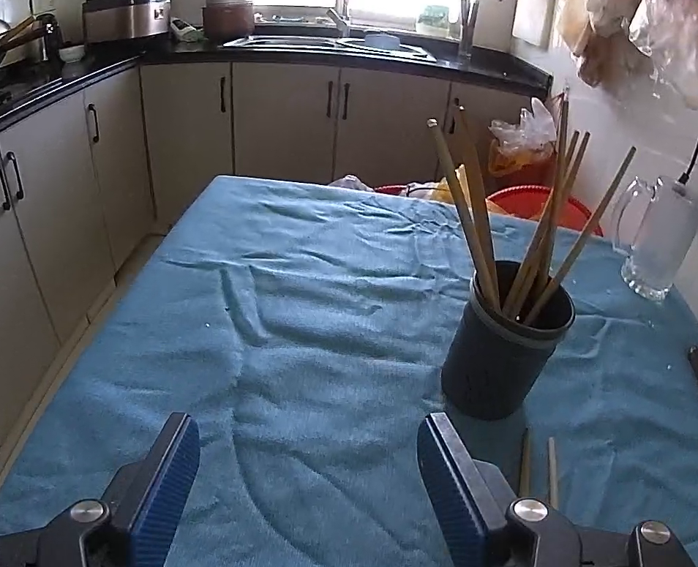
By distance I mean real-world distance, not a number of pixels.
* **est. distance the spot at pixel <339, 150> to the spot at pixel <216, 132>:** 1.5 feet
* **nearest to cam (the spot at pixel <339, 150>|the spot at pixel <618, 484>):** The spot at pixel <618, 484>
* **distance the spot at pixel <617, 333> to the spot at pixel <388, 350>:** 0.9 feet
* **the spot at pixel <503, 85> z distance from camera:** 4.5 feet
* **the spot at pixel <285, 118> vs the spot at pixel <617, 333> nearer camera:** The spot at pixel <617, 333>
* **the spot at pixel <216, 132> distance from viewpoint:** 5.0 feet
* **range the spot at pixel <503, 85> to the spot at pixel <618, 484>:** 4.5 feet
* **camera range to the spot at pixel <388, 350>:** 1.3 feet
